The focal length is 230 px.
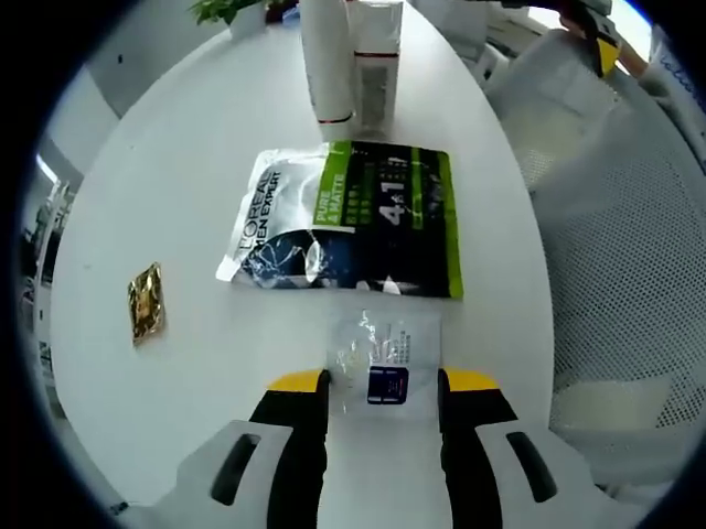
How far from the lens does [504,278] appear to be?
0.466ft

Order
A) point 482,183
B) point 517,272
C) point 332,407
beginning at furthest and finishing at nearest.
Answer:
point 482,183 → point 517,272 → point 332,407

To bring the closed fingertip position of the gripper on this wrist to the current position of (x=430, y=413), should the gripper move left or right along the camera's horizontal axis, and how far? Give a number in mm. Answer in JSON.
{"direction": "right", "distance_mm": 35}

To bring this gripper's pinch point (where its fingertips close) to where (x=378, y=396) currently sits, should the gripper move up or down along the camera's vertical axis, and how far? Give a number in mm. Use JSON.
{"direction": "down", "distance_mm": 21}

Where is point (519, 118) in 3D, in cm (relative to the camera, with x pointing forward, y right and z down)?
(19.3, 16.8, -18.1)

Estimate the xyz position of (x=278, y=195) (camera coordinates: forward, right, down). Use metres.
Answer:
(0.152, -0.070, -0.055)

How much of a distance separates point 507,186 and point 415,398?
0.573 ft

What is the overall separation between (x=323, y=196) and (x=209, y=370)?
146 mm

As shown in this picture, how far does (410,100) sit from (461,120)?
56 millimetres

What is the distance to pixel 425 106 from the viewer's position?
0.627ft

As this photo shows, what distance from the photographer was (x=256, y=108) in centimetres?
19.1

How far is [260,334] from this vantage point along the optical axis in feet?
0.42

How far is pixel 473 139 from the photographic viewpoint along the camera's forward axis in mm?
179

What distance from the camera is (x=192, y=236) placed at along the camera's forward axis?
0.15 meters

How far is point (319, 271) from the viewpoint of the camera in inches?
5.41

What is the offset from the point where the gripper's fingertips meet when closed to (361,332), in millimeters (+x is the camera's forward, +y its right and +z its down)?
(6, -6, -16)

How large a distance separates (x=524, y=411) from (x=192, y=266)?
265 mm

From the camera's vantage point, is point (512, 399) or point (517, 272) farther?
point (517, 272)

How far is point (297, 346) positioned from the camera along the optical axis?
0.417 ft

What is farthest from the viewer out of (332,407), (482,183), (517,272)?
(482,183)

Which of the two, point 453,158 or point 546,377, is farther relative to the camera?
point 453,158

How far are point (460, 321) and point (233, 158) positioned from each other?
0.758 ft

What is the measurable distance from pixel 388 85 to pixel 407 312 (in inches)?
5.83

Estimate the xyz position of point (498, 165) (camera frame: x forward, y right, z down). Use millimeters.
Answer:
(171, 107, -93)

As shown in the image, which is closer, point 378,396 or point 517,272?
point 378,396

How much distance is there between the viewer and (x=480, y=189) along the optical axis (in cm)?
16.2

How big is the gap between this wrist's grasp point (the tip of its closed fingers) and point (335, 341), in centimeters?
2.4
